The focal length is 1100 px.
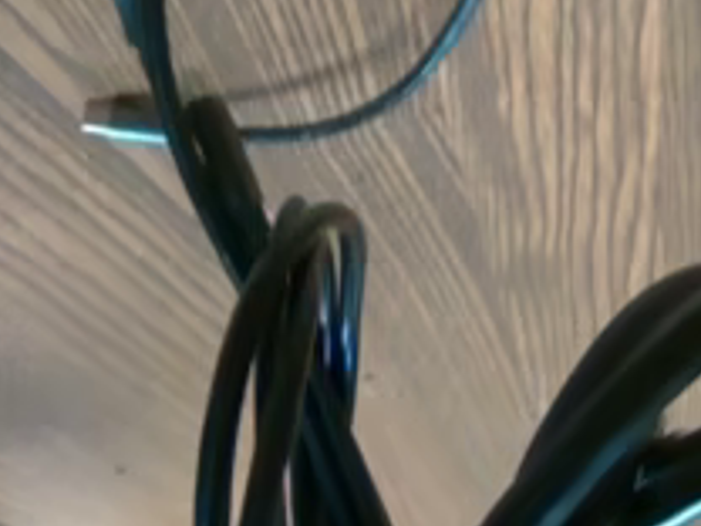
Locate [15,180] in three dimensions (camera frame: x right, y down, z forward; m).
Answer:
(-0.102, -0.024, 0.355)

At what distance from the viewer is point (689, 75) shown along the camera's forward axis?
0.37 metres

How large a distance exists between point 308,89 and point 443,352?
0.20 metres

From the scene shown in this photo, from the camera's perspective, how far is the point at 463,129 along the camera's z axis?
1.225 feet

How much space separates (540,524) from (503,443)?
55.8 centimetres

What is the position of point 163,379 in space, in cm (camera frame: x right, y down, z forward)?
(-8.0, 5.1, 48.4)

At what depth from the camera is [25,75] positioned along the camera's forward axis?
31.8cm

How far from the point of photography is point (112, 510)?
23.52 inches

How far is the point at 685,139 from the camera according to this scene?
1.324ft

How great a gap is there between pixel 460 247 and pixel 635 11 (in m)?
0.13

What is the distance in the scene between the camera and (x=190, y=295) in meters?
0.43

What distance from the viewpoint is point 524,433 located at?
24.79 inches

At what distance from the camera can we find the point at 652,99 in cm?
37.7

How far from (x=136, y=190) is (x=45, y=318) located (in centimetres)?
8.4

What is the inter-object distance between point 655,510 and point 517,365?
457mm

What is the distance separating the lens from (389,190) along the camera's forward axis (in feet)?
1.30

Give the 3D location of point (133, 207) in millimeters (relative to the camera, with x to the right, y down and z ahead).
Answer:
(-71, -17, 377)

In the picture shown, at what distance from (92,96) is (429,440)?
0.33m
